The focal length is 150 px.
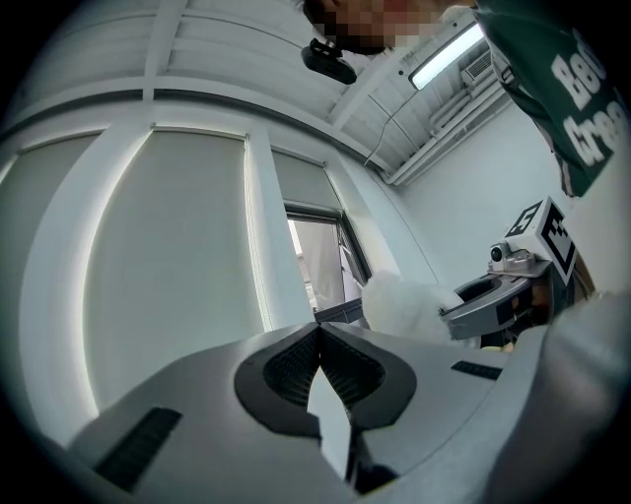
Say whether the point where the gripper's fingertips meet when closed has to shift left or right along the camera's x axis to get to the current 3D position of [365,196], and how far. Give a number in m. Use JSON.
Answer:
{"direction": "right", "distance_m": 0.410}

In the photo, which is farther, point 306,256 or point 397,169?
point 397,169

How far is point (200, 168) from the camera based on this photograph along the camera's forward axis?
26.48 inches

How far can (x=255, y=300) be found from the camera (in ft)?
1.870

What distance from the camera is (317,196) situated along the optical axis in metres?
1.174

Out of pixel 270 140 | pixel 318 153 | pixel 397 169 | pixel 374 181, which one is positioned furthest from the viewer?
pixel 397 169

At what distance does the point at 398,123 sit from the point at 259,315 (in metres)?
2.454

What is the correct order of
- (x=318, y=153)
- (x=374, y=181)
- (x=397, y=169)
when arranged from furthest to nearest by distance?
(x=397, y=169) → (x=374, y=181) → (x=318, y=153)

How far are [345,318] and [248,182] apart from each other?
967 mm

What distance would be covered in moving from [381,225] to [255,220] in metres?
0.902

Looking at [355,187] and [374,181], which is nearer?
[355,187]

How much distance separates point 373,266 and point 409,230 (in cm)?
80.2

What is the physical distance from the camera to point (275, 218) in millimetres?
574

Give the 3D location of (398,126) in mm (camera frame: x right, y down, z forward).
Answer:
(1064, -1629, 1438)

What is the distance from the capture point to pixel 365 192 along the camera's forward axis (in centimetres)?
125.0

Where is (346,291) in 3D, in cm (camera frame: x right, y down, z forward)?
(26.2, 35.0, 125.9)

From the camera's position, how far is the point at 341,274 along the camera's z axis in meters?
1.276

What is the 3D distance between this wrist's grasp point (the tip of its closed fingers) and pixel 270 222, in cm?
50.8

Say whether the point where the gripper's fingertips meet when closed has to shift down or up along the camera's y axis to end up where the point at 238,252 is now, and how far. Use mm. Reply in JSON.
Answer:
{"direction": "up", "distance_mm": 51}

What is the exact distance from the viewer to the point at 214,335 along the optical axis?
0.427 meters

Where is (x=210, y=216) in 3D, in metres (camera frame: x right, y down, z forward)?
(-0.501, -0.170, 0.609)

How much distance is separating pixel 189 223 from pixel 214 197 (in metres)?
0.202

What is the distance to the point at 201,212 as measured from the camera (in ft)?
1.936

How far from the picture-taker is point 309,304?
0.481 meters

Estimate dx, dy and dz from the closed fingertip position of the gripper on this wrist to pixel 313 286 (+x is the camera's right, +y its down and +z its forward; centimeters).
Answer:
(-3.9, 26.6, 121.7)

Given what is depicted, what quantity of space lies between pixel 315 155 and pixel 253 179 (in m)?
0.934
